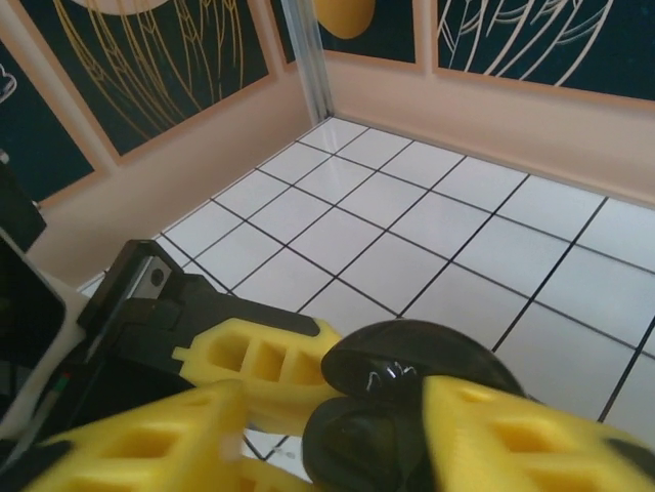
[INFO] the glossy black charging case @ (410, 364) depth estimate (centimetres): 8.9
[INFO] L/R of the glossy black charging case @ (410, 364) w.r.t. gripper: right
